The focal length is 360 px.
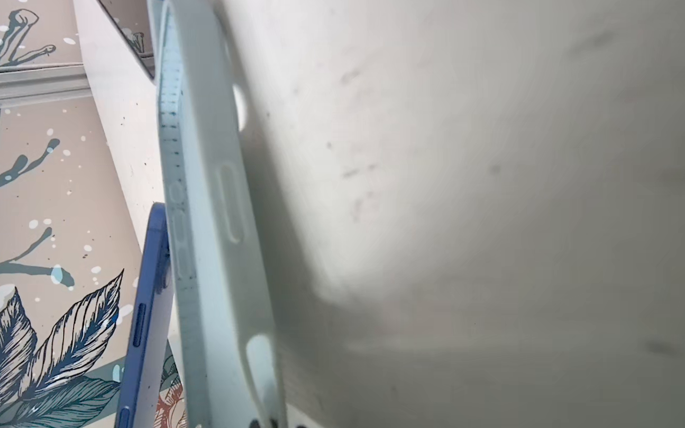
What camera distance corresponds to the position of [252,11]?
0.08 meters

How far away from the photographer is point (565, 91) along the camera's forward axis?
0.129ft

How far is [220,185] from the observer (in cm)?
8.0

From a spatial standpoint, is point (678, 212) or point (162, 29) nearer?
point (678, 212)

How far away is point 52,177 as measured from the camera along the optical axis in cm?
53.6

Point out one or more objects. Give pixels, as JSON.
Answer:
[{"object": "empty pale case", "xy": [208, 257]}]

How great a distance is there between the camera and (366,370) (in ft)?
0.26

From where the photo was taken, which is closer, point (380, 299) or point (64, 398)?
point (380, 299)

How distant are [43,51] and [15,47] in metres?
0.04

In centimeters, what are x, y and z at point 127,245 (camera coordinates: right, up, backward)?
(-39.3, -5.3, -59.5)

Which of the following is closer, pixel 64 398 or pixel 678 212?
pixel 678 212

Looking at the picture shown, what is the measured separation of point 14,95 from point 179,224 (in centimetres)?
61.5

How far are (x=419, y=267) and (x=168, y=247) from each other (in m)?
0.13

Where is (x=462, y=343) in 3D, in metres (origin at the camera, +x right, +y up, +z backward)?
(0.018, -0.019, -0.057)

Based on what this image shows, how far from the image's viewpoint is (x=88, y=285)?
554mm

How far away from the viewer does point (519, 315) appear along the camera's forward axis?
49 millimetres

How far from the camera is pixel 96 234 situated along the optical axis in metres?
0.57

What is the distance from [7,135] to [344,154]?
710 millimetres
